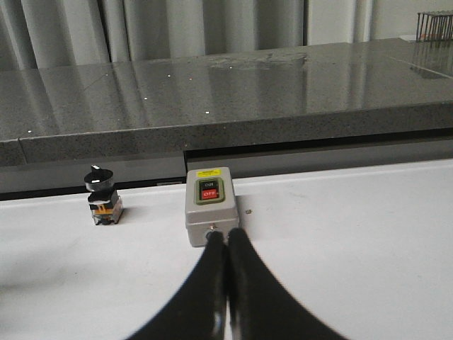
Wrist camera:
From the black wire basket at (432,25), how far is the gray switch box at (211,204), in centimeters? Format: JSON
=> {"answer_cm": 86.0}
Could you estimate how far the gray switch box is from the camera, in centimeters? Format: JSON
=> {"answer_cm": 39.1}
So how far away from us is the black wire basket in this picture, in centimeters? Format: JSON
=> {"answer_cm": 91.2}
